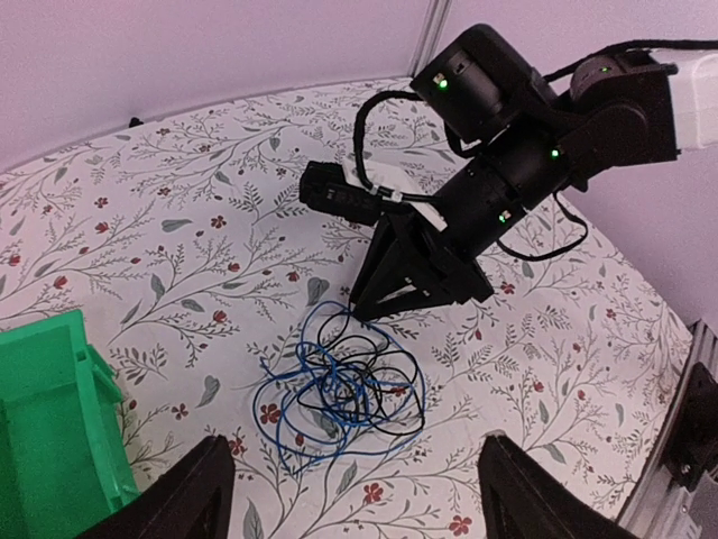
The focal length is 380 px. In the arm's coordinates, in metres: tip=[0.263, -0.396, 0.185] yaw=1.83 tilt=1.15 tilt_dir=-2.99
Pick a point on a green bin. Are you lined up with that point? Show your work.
Green bin: at (65, 474)
Where the gripper would land if lowered vertically: (296, 501)
Offset right in the image ≈ -0.170 m
Offset up in the image ≈ -0.015 m (measured in the arm's xy plane; from this camera angle, the point appears above the landing spot)
Image right, in the arm's axes = (cos(yaw), sin(yaw)) = (cos(1.83), sin(1.83)) = (-0.256, 0.967)
Image up, in the arm's axes = (-sin(yaw), cos(yaw)) = (-0.967, -0.256)
Move = offset right * image right + offset up * image up = -0.170 * (-0.256, 0.967) + (-0.015) * (-0.967, -0.256) = (0.058, -0.161) m
New position = tip + move = (0.263, -0.396) + (0.058, -0.161) = (0.321, -0.557) m
Length of the move = sqrt(0.058^2 + (-0.161)^2) = 0.171 m
Lined up (within 0.02 m)? 0.171 >= 0.02, so no
